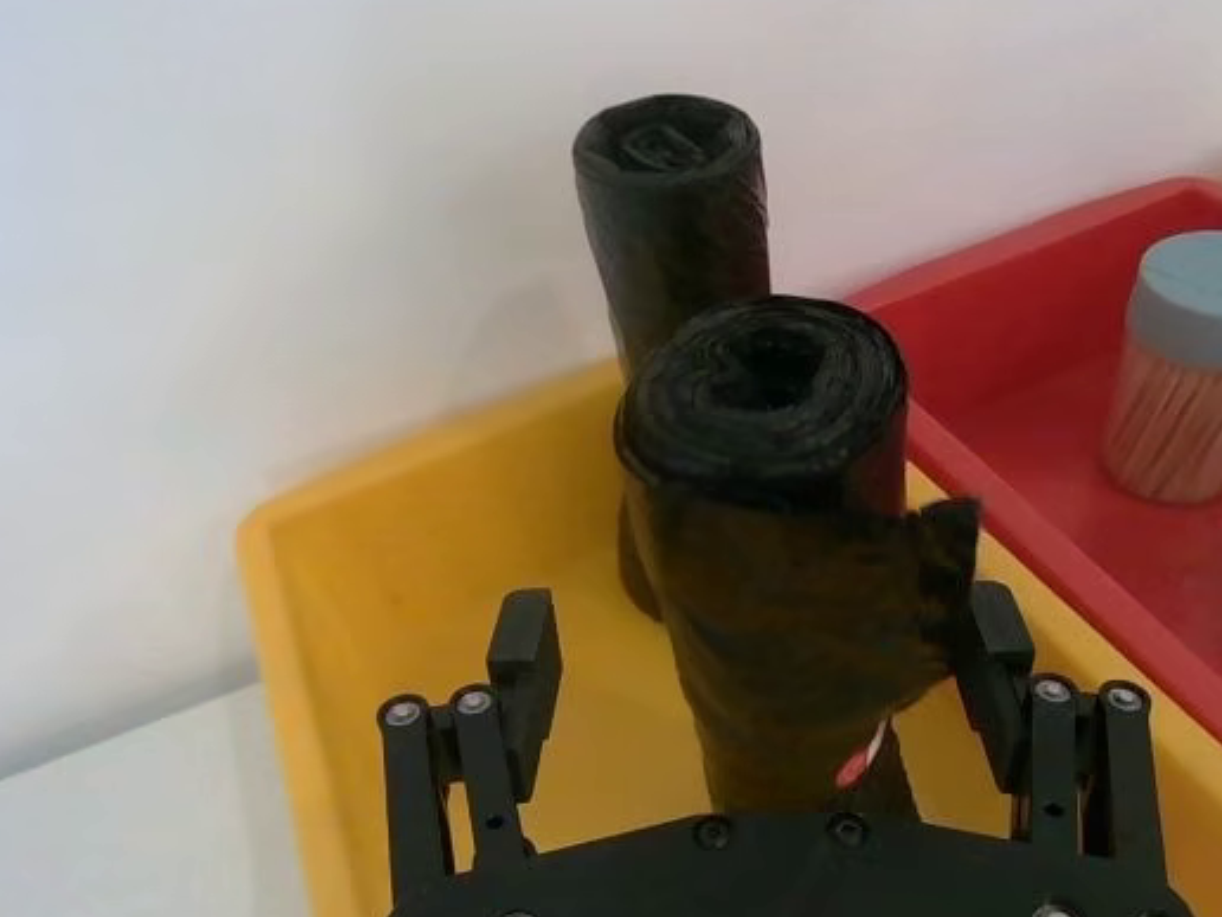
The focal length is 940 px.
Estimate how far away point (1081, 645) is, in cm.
21.1
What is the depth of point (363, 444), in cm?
30.2
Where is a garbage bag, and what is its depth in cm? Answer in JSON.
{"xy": [773, 553], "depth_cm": 13.6}
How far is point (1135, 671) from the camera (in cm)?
20.4
